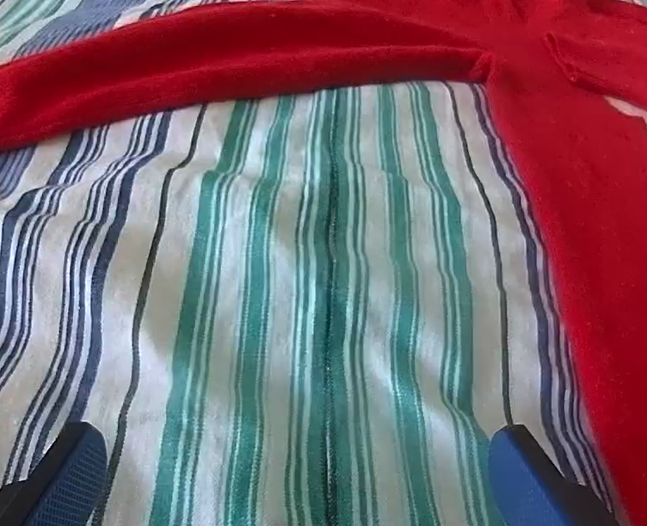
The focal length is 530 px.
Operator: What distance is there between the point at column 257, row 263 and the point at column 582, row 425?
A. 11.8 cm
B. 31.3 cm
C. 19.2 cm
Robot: A. 11.8 cm
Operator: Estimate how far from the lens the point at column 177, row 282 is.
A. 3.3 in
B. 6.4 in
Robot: B. 6.4 in
